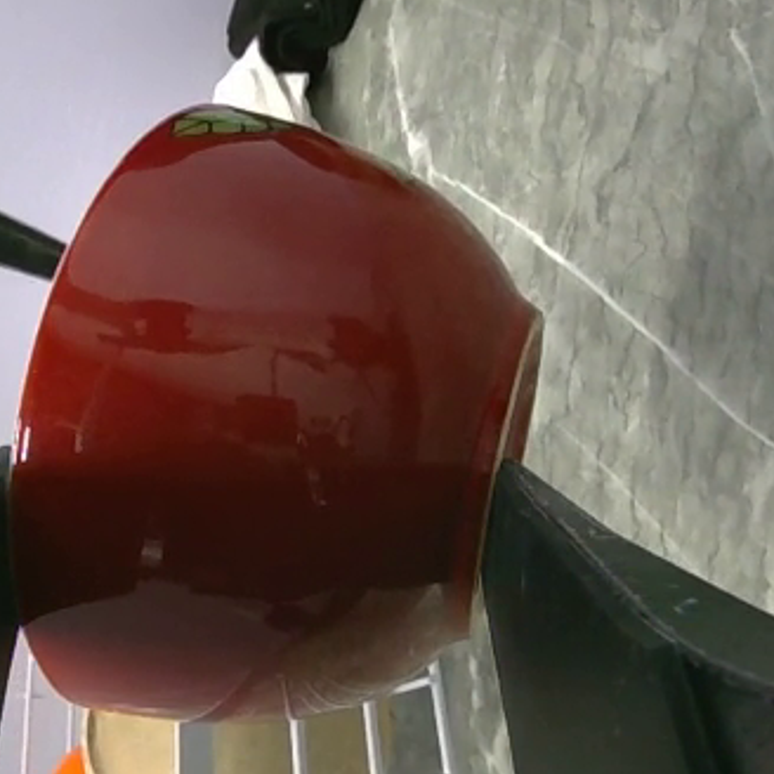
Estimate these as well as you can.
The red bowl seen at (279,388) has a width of 69 mm.
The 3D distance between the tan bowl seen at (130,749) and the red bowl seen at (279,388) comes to 221 mm.
